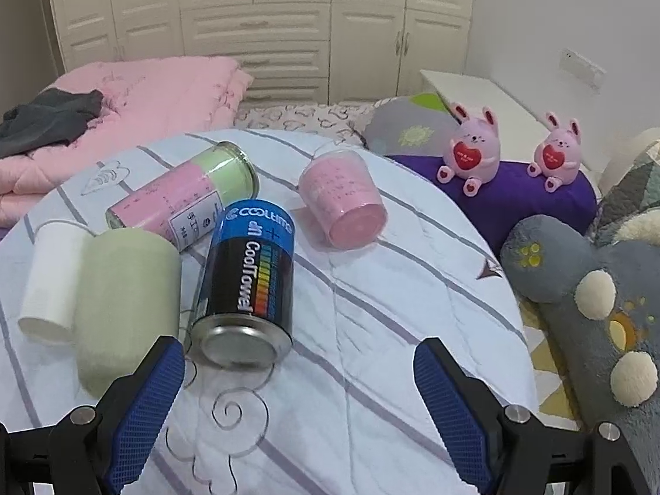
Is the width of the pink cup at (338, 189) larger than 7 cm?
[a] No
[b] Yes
[a]
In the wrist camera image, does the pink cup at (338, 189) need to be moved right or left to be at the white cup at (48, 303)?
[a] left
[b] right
[a]
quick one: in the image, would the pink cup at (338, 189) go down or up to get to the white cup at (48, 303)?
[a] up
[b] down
[b]
